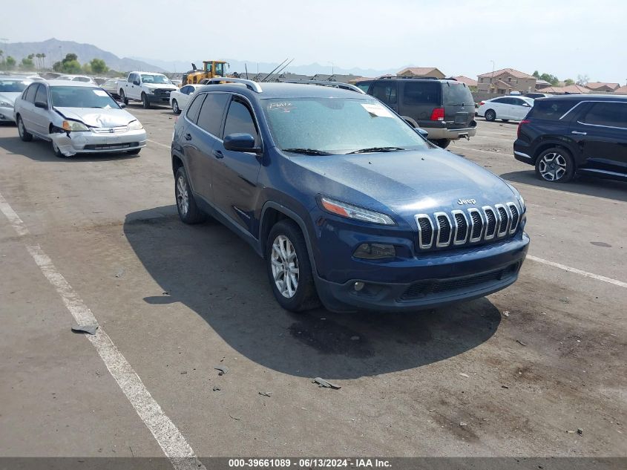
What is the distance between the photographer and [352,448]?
10.2 ft

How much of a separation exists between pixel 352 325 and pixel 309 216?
103 centimetres

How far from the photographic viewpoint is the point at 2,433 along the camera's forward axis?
3.12 m

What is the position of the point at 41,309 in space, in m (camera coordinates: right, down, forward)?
(-2.32, 0.64, 4.68)

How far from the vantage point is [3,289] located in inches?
200

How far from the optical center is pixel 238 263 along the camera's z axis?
5949 mm

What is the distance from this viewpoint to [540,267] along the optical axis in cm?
607

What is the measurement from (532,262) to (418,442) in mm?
3697

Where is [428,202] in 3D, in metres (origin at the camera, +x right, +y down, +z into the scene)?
(0.87, -0.25, 4.13)

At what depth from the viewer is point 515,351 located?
4234 millimetres

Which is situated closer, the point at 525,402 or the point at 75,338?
the point at 525,402

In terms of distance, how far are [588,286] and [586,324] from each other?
100cm

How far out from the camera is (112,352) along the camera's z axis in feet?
13.2

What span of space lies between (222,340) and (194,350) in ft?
0.83

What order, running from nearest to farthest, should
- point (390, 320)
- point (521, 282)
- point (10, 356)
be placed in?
point (10, 356), point (390, 320), point (521, 282)

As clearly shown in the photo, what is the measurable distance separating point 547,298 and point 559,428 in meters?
2.14

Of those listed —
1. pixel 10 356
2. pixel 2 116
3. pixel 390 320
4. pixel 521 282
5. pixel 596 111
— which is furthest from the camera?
pixel 2 116

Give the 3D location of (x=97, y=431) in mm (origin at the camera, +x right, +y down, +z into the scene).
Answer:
(-1245, 1134, 3168)

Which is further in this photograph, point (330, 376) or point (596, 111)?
point (596, 111)

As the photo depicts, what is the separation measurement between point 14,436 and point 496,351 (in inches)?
130

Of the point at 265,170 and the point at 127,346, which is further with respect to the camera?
the point at 265,170

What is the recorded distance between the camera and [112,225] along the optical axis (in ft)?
23.9

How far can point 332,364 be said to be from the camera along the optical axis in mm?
3982
